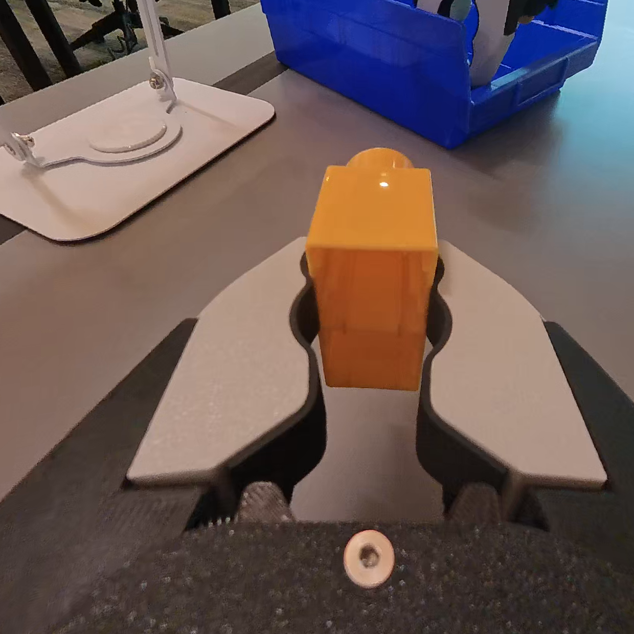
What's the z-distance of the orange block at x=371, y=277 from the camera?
Approx. 10.3 cm.

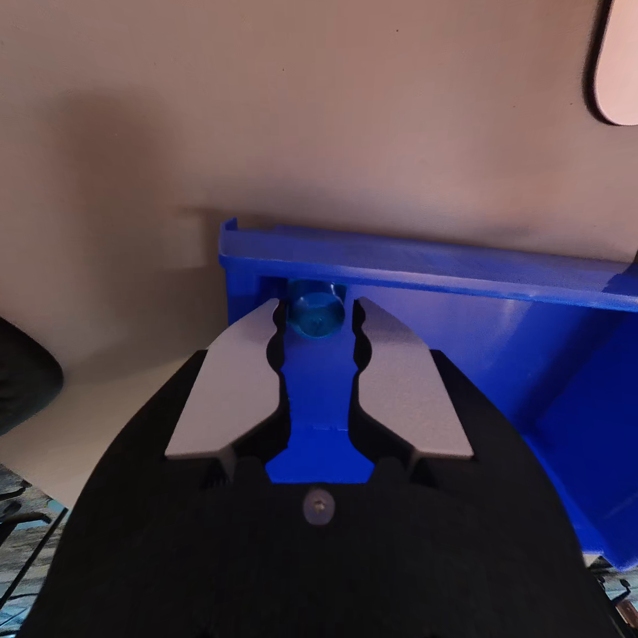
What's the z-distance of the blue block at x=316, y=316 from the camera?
Approx. 12.3 cm.

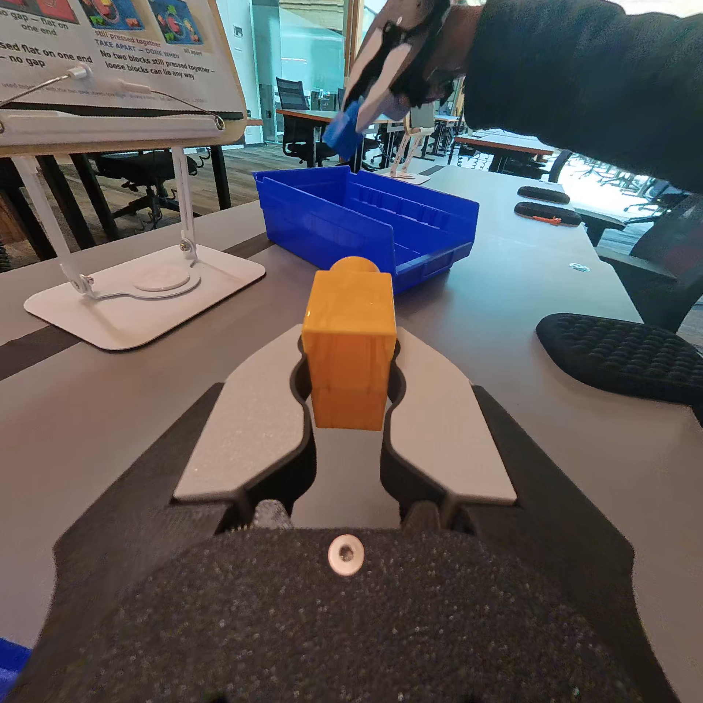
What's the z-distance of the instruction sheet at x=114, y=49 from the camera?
Approx. 25.1 cm.

